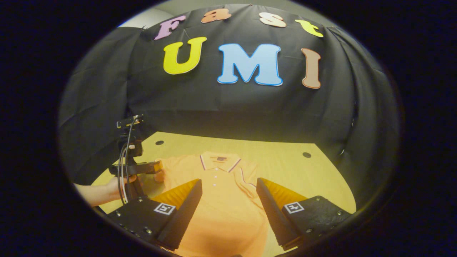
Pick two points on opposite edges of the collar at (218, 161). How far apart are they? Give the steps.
True size ≈ 14.9 cm
Endpoints: (201, 160), (237, 163)
Apparent size = √((237 − 201)² + (163 − 160)²) = 36 px
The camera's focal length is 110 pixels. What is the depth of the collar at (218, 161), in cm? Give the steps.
Depth = focal length × true size / apparent size = 110 × 14.9 / 36 = 45.5 cm
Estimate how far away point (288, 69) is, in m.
0.48
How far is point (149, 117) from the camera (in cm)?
68.0
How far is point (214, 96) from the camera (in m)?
0.60
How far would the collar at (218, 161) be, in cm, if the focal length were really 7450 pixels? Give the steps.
Depth = focal length × true size / apparent size = 7450 × 14.9 / 36 = 3083.5 cm
